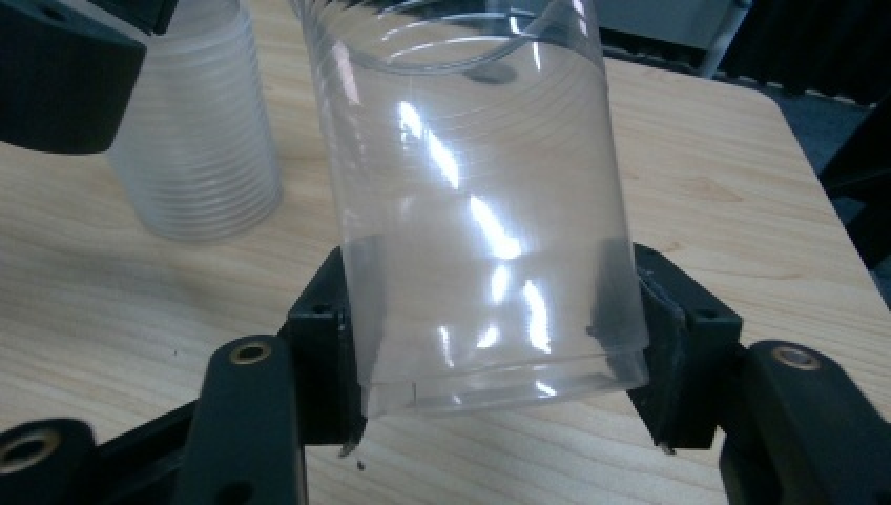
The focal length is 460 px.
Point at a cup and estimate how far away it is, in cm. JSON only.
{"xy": [499, 322], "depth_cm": 7.0}
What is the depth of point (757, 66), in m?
1.866
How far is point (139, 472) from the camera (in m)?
0.062
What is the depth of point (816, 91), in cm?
186.1
